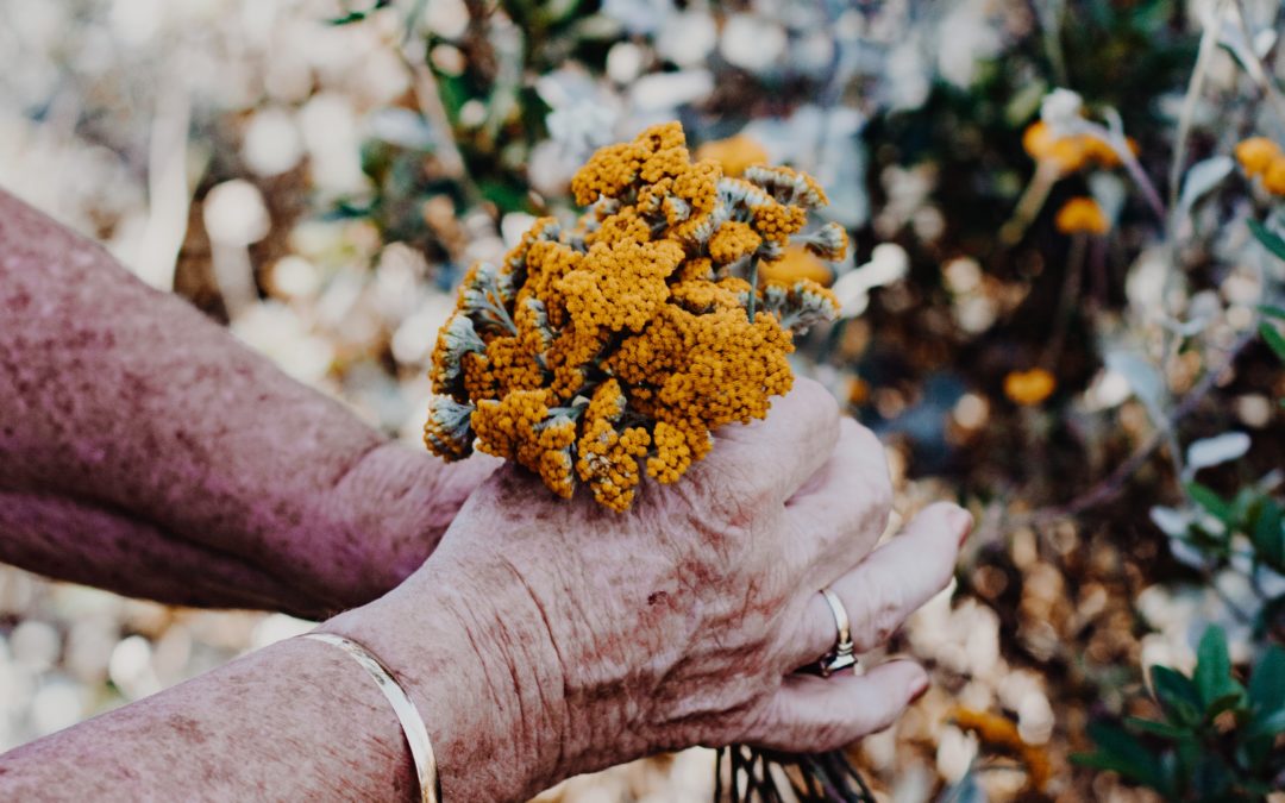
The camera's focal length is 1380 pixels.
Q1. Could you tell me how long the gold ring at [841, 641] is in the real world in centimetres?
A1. Around 2.0 cm, longest side.

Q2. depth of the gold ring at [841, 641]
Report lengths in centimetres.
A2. Around 35.8 cm.

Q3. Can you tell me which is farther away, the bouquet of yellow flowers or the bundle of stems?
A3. It's the bundle of stems.

